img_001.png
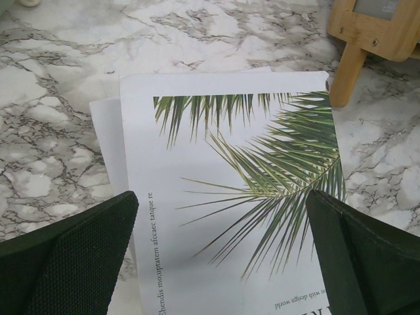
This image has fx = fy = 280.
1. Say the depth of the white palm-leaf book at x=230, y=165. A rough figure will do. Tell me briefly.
The white palm-leaf book at x=230, y=165 sits about 22 centimetres away.
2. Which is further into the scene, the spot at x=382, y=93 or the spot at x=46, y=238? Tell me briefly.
The more distant is the spot at x=382, y=93.
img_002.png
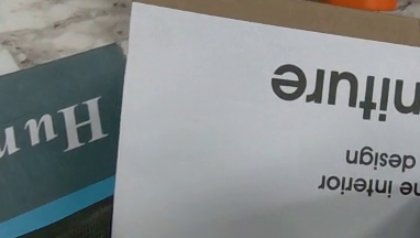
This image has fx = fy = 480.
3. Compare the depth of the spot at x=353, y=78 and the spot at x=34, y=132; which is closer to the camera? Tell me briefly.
The spot at x=353, y=78 is in front.
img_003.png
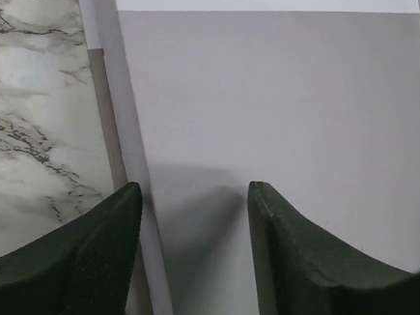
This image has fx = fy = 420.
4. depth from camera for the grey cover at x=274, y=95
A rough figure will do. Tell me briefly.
17 centimetres, roughly.
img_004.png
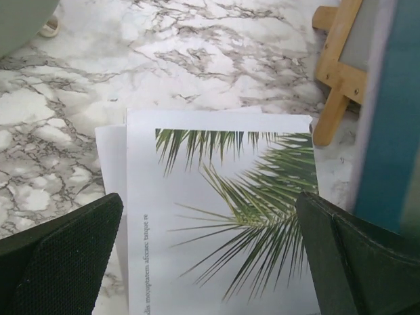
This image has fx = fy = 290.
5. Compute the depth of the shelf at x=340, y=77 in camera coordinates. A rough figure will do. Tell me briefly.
About 34 centimetres from the camera.
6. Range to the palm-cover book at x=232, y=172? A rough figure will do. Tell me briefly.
Its depth is about 26 centimetres.
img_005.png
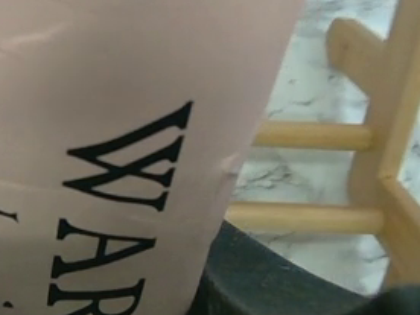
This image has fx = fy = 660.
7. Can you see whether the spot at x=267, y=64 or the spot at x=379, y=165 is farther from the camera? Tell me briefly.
The spot at x=379, y=165 is farther.
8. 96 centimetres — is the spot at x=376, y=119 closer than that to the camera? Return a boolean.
true
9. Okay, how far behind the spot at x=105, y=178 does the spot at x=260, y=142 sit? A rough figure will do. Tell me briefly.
31 centimetres farther.
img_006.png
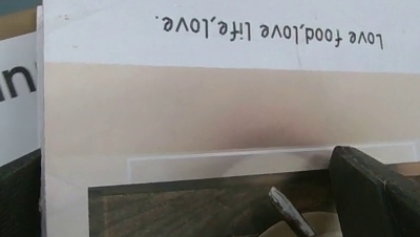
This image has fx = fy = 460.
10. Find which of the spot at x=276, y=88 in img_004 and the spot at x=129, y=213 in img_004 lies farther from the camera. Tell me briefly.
The spot at x=276, y=88 in img_004, it's more distant.
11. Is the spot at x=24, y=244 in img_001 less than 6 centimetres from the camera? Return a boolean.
false
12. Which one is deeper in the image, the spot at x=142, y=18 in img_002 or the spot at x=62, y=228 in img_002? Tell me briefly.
That's the spot at x=142, y=18 in img_002.
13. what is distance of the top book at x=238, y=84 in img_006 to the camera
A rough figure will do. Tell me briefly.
Maybe 14 centimetres.
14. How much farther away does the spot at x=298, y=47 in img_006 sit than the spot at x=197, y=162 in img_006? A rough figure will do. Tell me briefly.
The spot at x=298, y=47 in img_006 is farther by 2 centimetres.
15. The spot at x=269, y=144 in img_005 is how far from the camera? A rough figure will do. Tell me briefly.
Approximately 38 centimetres.
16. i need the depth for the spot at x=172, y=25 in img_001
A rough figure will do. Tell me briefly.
33 centimetres from the camera.
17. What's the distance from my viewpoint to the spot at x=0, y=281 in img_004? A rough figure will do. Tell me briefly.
Roughly 7 centimetres from the viewpoint.
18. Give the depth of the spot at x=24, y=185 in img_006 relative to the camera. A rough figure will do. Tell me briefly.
Looks like 12 centimetres.
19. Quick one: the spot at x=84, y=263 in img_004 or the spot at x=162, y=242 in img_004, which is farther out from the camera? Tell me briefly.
That's the spot at x=162, y=242 in img_004.
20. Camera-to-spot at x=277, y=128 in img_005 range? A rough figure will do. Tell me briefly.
That's 38 centimetres.
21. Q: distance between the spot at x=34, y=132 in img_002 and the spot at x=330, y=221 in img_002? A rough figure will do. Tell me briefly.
About 13 centimetres.
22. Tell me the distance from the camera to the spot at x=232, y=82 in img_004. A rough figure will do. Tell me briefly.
Looks like 38 centimetres.
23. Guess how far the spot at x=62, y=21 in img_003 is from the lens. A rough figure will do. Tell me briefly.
17 centimetres.
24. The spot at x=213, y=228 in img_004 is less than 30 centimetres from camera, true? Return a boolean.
true
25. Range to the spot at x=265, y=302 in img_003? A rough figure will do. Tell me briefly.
12 centimetres from the camera.
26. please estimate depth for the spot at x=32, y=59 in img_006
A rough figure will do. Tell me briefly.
Approximately 17 centimetres.
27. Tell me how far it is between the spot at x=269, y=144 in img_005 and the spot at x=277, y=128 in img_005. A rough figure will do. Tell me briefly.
~1 centimetre
